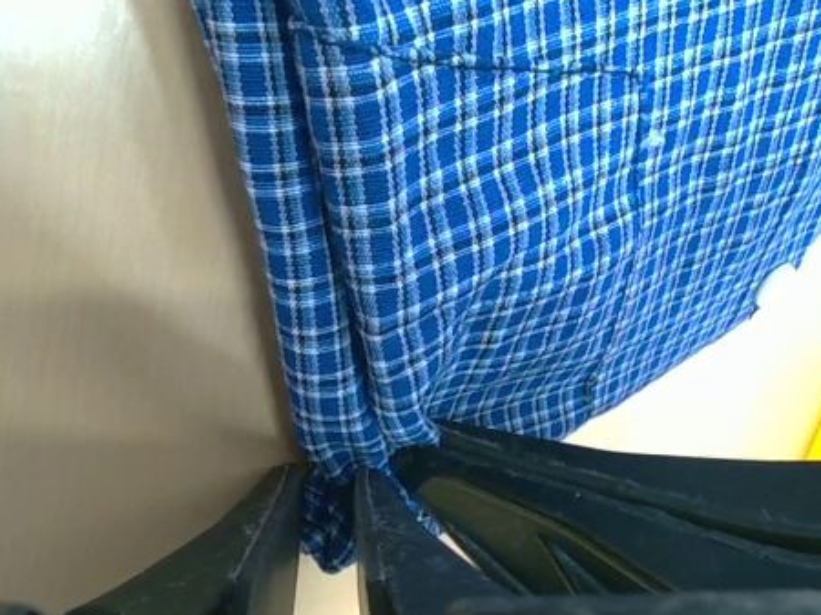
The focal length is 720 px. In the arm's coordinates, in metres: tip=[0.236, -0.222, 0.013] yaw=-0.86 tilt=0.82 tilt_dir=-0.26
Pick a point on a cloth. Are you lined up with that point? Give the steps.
Cloth: pixel (533, 172)
Going straight down, the gripper lands at: (325, 480)
Error right in the image ≈ 0.030 m
Error up in the image ≈ 0.061 m
Image right, in the arm's axes = (cos(yaw), sin(yaw)) = (cos(-0.86), sin(-0.86)) = (0.652, -0.758)
Image up, in the arm's axes = (-sin(yaw), cos(yaw)) = (0.758, 0.652)
Move = error right · image right + error up · image up = 0.030 · (0.652, -0.758) + 0.061 · (0.758, 0.652) = (0.066, 0.017) m
Goal = tip + move = (0.236, -0.222) + (0.066, 0.017) = (0.302, -0.205) m
Distance to move = √(0.066² + 0.017²) = 0.068 m
Lined up (within 0.02 m)? 0.068 ≥ 0.02, so no
